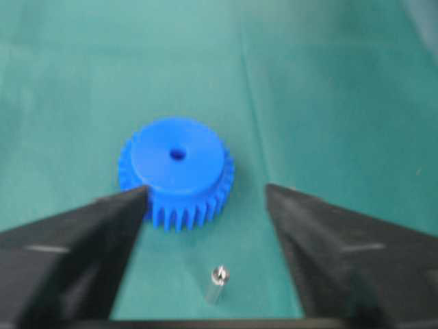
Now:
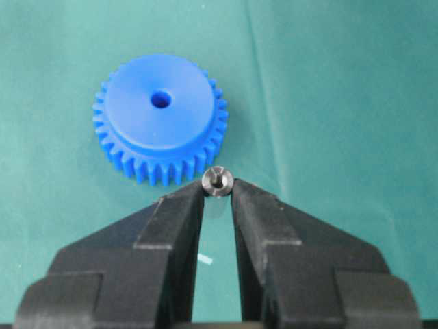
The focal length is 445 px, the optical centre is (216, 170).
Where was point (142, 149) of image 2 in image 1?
[160, 192]
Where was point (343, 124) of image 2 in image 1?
[336, 182]
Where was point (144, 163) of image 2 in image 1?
[162, 207]
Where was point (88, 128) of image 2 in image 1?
[111, 179]
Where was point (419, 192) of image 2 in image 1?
hidden
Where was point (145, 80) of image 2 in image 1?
[164, 136]
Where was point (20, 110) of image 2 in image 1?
[50, 163]
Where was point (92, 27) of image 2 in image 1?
[116, 97]
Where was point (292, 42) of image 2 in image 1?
[288, 113]
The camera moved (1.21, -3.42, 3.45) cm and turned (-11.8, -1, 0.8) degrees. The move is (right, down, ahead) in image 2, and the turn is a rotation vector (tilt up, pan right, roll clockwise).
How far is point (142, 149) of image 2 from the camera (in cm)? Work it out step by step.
In image 1: (160, 192)
Lens distortion: small
Corrected for the turn = (160, 192) rotated by (11.8, 1, -0.8) degrees = (167, 101)
Parallax in y = 101 − 149 = -48 px
Pixels from centre = 101 − 170 = -69 px
Depth = (focal length × move down − pixels from centre × move ahead) / parallax = (445 × (-3.42) − (-69) × 3.45) / (-48) = (-1521.9 − (-238.05)) / (-48) = -1283.85 / (-48) = 26.7 cm
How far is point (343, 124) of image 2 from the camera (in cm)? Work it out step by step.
In image 1: (336, 182)
Lens distortion: small
Corrected for the turn = (336, 182) rotated by (11.8, 1, -0.8) degrees = (346, 88)
Parallax in y = 88 − 124 = -36 px
Pixels from centre = 88 − 170 = -82 px
Depth = (focal length × move down − pixels from centre × move ahead) / parallax = (445 × (-3.42) − (-82) × 3.45) / (-36) = (-1521.9 − (-282.9)) / (-36) = -1239 / (-36) = 34.4 cm
